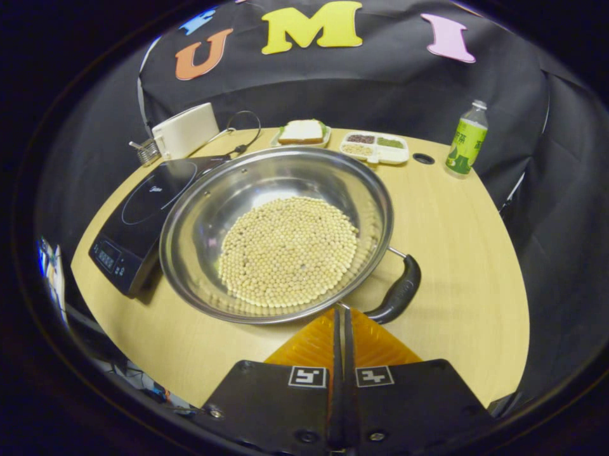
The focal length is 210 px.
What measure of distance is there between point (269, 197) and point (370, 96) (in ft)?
1.835

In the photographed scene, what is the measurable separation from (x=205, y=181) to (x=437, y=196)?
389 millimetres

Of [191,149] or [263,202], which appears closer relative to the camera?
[263,202]

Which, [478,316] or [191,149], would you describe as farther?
[191,149]

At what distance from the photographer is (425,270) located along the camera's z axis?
8.55 inches

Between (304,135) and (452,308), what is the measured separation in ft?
1.623

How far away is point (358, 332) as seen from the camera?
0.342 ft

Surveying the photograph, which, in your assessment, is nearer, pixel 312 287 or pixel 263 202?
pixel 312 287

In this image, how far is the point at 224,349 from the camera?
0.589 feet

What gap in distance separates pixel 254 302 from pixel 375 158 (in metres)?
0.380

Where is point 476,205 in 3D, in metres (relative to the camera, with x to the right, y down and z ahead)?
(0.321, -0.052, 0.280)

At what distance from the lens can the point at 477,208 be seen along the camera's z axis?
275mm

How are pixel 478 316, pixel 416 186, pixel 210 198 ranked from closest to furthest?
1. pixel 478 316
2. pixel 210 198
3. pixel 416 186

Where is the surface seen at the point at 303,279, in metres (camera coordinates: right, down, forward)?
(-0.002, 0.063, 0.214)

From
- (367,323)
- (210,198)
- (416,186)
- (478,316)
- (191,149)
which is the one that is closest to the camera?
(367,323)

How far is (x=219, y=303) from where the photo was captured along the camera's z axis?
0.182m

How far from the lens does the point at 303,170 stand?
0.288 m

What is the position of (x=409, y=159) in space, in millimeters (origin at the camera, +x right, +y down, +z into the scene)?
(237, -184, 402)

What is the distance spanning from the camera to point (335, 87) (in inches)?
20.65

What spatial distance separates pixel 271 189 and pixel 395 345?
277 millimetres

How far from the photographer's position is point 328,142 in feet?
1.601

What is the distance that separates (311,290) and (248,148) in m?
0.484

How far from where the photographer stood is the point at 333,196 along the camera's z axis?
27.4 cm
